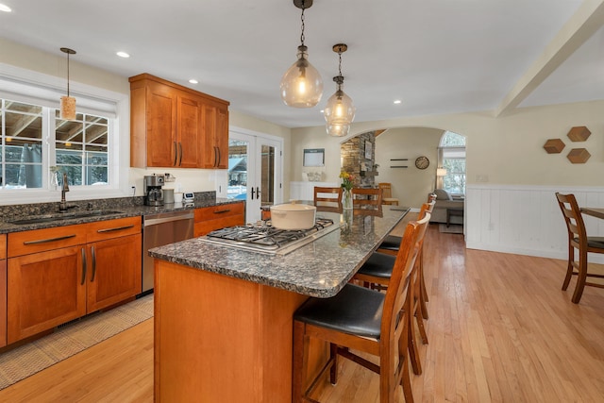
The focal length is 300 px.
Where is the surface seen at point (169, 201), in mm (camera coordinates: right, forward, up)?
(-1600, 3574, 0)

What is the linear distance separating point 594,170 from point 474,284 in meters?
2.75

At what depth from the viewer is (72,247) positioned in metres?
2.25

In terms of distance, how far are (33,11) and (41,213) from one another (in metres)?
1.58

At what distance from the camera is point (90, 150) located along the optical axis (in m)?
3.09

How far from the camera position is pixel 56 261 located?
2.17 m

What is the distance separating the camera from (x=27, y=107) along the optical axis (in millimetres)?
2631

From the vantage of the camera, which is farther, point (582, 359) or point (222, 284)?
point (582, 359)

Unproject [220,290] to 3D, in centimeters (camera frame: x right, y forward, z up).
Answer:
(-31, 114, -34)

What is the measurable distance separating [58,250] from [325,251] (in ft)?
6.80

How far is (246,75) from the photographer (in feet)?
10.8

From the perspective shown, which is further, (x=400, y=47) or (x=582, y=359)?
(x=400, y=47)

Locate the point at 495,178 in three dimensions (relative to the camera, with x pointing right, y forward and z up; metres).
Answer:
(3.11, 4.75, 0.36)

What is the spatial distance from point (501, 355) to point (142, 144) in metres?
3.70

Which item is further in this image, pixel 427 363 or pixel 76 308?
pixel 76 308

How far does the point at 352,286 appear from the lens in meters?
1.51

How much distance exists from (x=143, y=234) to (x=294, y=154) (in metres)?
4.25

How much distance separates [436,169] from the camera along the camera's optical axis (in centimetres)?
942

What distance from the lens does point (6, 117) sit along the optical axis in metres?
2.49

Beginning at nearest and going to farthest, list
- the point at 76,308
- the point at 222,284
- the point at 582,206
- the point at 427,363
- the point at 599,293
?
the point at 222,284, the point at 427,363, the point at 76,308, the point at 599,293, the point at 582,206

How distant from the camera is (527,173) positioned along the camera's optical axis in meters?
4.55

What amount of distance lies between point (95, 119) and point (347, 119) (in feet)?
8.67

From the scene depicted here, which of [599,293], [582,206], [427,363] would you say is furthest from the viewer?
[582,206]
